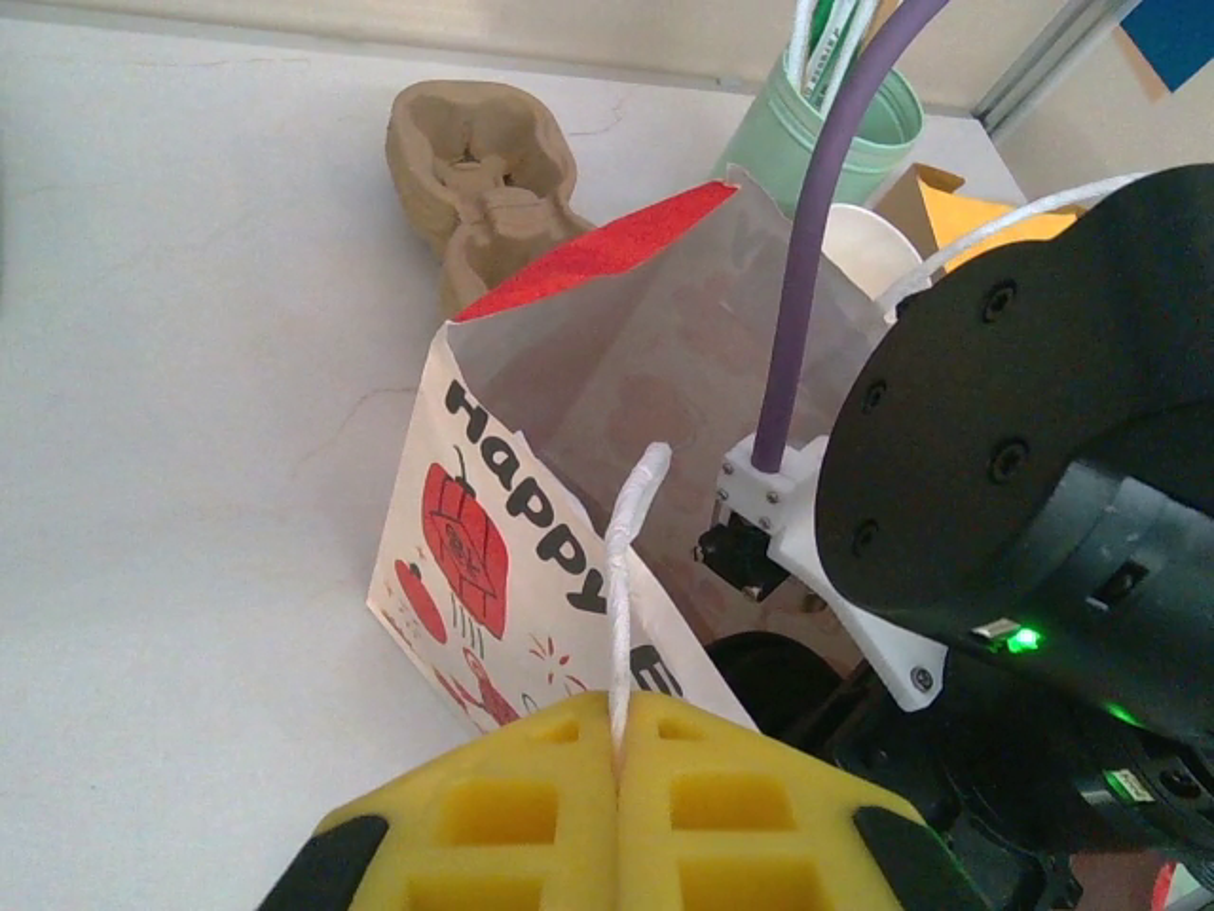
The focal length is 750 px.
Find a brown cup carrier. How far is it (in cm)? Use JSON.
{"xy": [482, 166], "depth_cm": 49.6}
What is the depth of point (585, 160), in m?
0.588
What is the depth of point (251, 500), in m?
0.391
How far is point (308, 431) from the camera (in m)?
0.417
